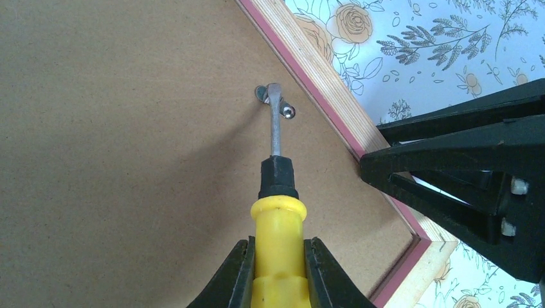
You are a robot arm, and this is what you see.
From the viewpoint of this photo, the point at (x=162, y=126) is 123mm away.
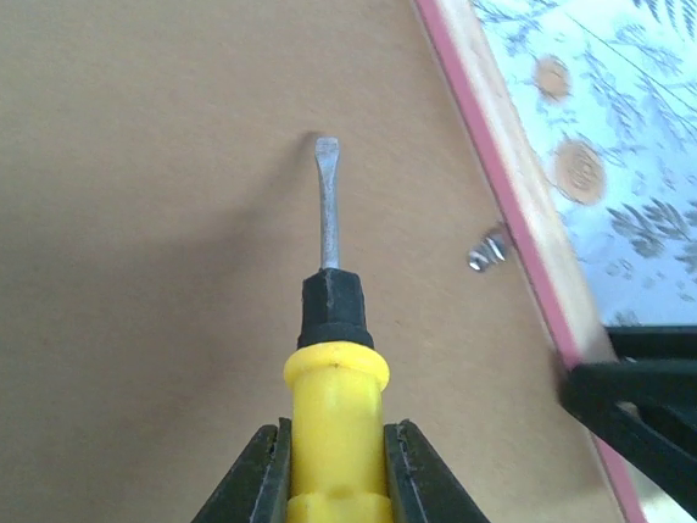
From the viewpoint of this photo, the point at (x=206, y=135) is 139mm away.
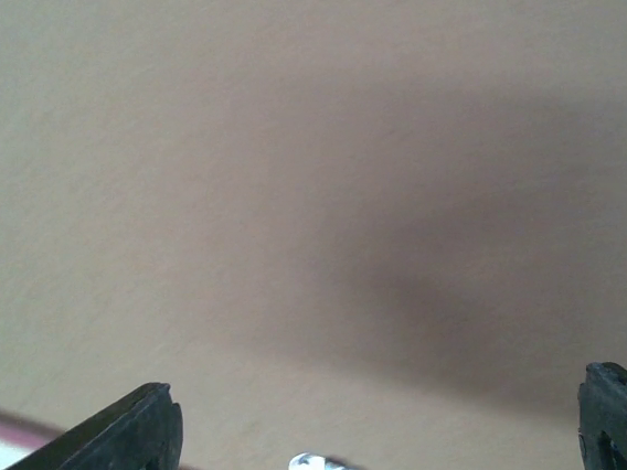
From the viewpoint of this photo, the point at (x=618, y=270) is 134mm away.
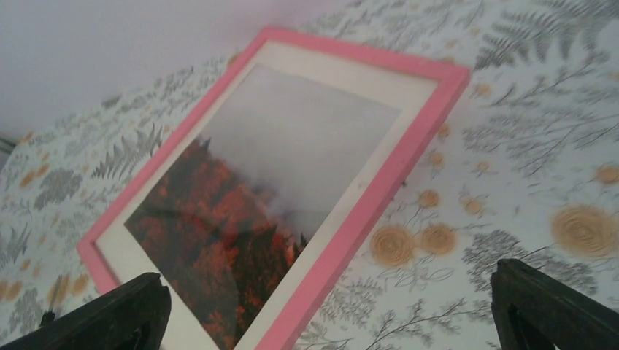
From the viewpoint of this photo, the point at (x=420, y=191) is 302mm away.
